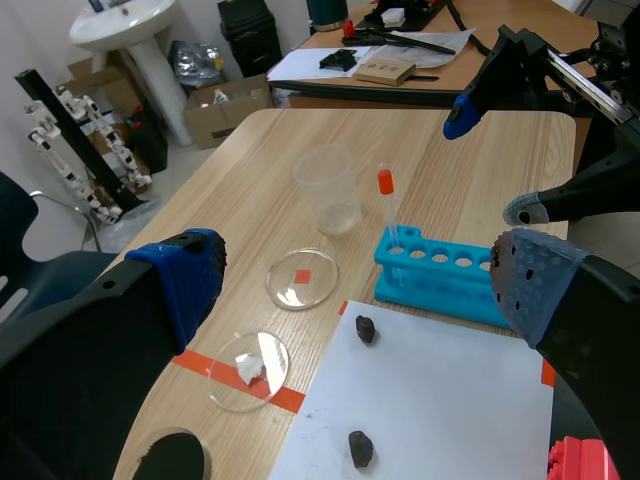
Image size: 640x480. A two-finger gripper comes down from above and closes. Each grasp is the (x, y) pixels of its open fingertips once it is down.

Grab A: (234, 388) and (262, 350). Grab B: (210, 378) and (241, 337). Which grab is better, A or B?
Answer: A

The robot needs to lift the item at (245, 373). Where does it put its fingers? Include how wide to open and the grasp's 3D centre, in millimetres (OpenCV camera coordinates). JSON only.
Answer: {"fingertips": [[232, 383], [269, 352]], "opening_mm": 49, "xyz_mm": [-76, 128, 415]}

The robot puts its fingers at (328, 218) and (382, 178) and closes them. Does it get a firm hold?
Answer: No

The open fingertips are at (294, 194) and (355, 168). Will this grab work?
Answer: Yes

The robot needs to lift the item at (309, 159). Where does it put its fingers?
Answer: [[292, 190], [360, 171]]

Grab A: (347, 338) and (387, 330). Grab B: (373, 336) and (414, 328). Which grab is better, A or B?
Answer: A

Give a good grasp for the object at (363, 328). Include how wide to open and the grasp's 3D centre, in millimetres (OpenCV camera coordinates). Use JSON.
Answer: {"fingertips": [[348, 333], [385, 331]], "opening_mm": 39, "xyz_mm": [45, 89, 411]}

